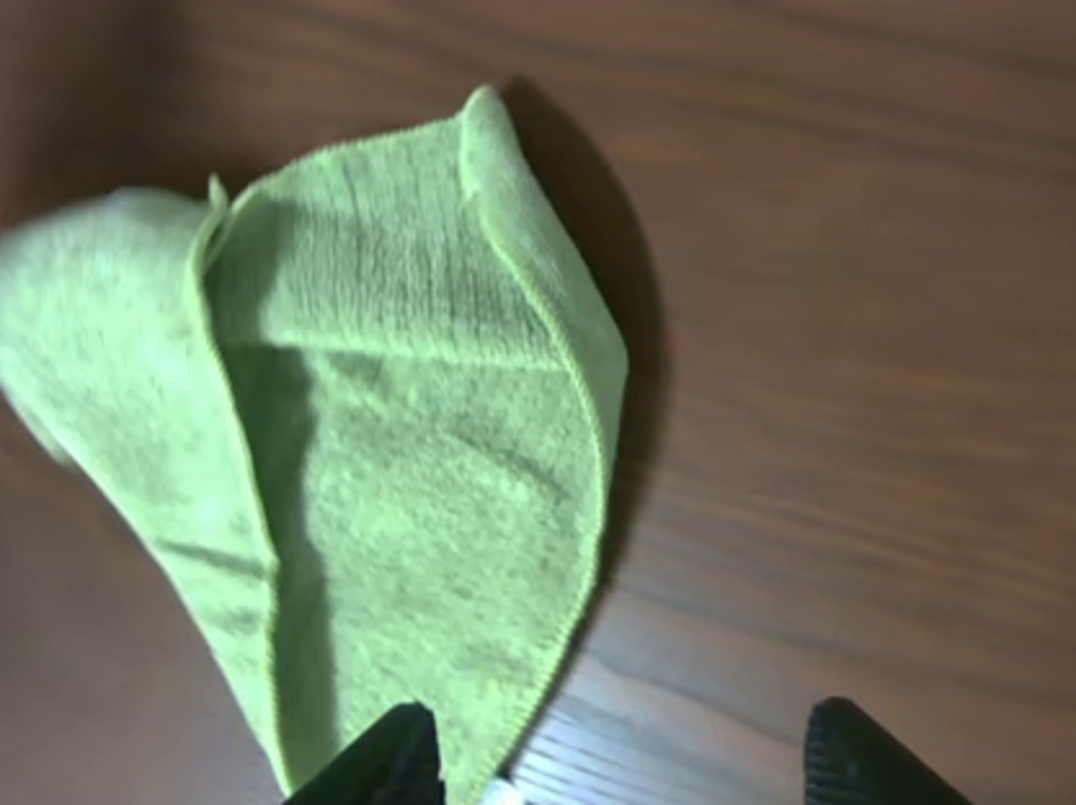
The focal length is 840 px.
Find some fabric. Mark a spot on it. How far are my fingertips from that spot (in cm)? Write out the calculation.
Where the fingertips would meet: at (609, 768), depth ≈ 9.5 cm
Fabric: at (313, 359), depth ≈ 29.0 cm
Ahead = object depth - fingertip depth = 29.0 - 9.5 = 19.5 cm
Right of the fingertips ≈ -10.3 cm
Down from the fingertips ≈ -7.0 cm
Distance = √(ahead² + right² + down²) = √(19.5² + (-10.3)² + (-7.0)²) = 23.1 cm
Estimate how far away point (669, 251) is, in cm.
25.9
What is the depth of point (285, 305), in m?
0.285
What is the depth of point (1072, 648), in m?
0.226
